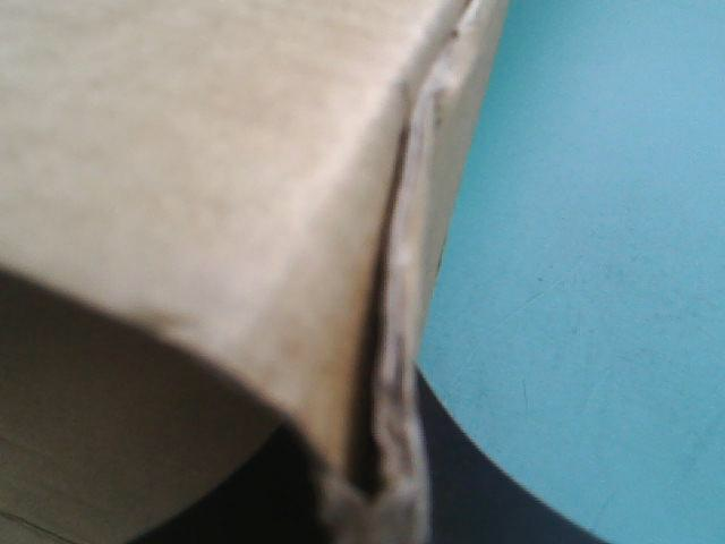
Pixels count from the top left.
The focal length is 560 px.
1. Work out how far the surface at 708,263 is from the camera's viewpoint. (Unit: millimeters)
It's roughly 267 millimeters from the lens.
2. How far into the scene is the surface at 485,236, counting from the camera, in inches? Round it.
Roughly 11 inches.
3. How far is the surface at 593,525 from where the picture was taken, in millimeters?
Estimated at 204 millimeters.
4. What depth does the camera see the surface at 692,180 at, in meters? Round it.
I'd estimate 0.30 meters.
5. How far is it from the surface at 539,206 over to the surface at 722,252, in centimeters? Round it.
Just about 9 centimeters.
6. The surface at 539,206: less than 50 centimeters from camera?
Yes.
